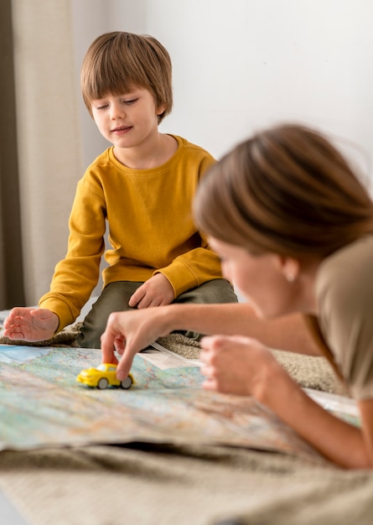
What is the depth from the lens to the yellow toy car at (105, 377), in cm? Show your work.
Edges: (76, 377), (133, 377)
Real span across the line of sight ≈ 9.5 cm
Span in pixels = 133 − 76 = 57 px
Focal length ≈ 740 px
Depth = focal length × real span / span in pixels = 740 × 9.5 / 57 = 123.3 cm
